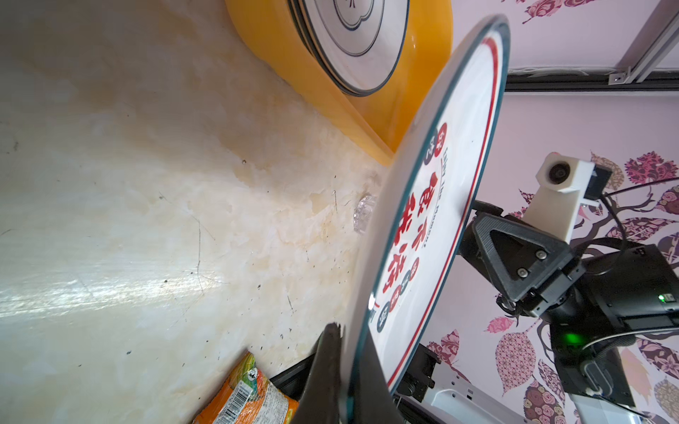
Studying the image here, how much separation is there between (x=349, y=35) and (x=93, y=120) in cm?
21.8

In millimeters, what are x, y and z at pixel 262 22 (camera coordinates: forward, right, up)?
(141, -47, 99)

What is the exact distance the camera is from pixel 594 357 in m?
0.245

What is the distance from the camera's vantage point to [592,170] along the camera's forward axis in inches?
8.47

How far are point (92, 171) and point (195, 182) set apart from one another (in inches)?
2.12

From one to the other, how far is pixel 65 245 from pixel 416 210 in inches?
7.62

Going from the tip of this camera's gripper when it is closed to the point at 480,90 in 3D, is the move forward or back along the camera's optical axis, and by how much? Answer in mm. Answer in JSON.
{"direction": "forward", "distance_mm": 39}

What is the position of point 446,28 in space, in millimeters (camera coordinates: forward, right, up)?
(377, 165, 258)

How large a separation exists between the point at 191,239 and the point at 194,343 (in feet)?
0.294

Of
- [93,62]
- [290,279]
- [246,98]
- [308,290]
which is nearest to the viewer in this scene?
[93,62]

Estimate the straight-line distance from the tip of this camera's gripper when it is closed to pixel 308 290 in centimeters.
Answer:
24.6

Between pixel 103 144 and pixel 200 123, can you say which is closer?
pixel 103 144

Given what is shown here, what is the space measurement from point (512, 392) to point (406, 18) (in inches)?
34.81

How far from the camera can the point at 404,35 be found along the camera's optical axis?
0.302 metres

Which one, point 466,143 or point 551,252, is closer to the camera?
point 466,143

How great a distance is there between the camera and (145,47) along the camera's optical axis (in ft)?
0.456

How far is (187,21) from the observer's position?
0.153 m

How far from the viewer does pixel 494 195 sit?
74.6 cm

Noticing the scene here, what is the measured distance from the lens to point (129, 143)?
0.142 meters

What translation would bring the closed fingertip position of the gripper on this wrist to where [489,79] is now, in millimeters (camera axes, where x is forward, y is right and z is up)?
(39, 84, 115)

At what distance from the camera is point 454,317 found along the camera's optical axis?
0.749 m

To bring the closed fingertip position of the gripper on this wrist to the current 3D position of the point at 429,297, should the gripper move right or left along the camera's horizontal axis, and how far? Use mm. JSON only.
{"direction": "right", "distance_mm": 78}

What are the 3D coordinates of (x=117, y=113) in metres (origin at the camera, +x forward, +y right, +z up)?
(0.135, -0.128, 0.047)

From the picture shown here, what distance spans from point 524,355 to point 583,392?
0.501 metres

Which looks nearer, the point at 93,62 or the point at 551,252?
the point at 93,62

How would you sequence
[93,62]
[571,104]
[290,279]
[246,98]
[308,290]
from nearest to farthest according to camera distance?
[93,62] < [246,98] < [290,279] < [308,290] < [571,104]

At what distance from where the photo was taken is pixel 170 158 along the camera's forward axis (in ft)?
0.528
